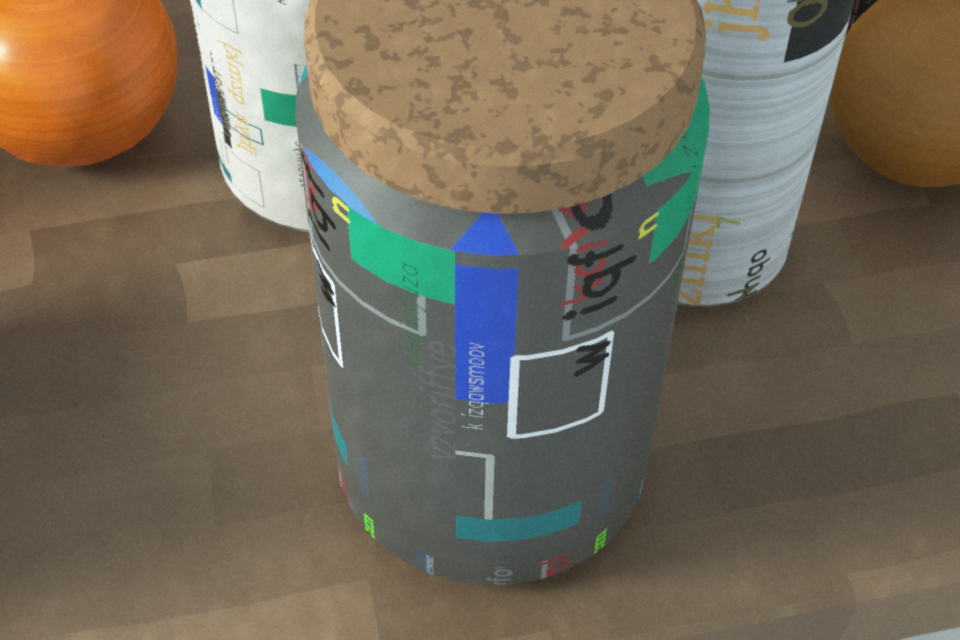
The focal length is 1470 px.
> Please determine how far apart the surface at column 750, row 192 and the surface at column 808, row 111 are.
0.025m
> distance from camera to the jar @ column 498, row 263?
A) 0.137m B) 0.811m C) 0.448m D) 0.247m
D
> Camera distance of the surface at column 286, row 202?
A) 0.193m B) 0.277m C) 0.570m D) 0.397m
D
